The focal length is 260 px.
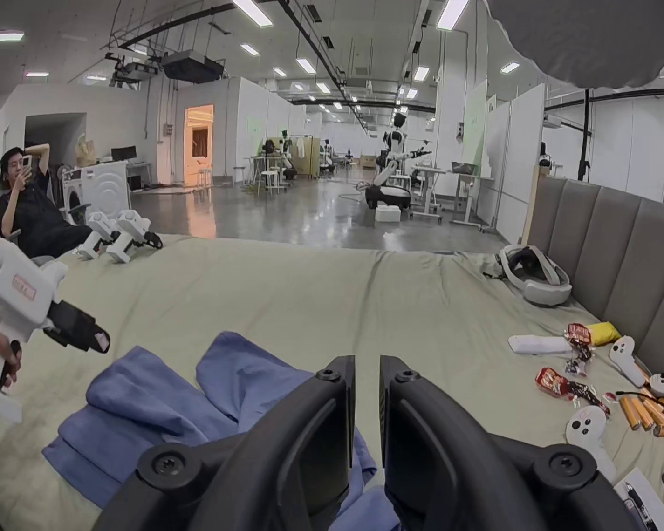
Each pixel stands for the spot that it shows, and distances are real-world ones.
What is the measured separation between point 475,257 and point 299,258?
62.8 cm

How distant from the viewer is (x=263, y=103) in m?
6.566

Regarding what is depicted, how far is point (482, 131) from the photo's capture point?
9.672 ft

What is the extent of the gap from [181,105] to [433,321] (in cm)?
855.0

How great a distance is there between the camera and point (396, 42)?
17.003ft

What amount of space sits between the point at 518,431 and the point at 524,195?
2.673 meters

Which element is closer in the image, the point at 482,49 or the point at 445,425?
the point at 445,425

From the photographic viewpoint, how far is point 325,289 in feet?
2.202

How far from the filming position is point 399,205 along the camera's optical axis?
3818mm

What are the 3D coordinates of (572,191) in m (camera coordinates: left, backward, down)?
(-0.736, -0.565, -0.224)

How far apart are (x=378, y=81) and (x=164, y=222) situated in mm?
6510

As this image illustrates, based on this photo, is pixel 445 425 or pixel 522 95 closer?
pixel 445 425

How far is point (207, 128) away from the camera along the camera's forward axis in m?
6.327

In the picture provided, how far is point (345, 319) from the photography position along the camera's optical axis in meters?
0.553

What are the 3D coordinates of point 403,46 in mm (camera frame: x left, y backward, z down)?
(-1717, -5248, -5822)

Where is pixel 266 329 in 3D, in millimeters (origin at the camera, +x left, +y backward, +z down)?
(132, -516, 127)

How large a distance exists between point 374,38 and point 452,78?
2.584 metres

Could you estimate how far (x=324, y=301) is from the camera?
0.622 m

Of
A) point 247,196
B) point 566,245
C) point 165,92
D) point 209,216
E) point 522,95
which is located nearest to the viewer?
point 566,245

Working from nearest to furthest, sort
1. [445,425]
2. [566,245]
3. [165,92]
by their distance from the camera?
[445,425] < [566,245] < [165,92]

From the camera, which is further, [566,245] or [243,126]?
[243,126]

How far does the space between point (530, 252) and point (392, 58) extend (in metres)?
7.707

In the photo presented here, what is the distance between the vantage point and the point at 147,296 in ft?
1.944
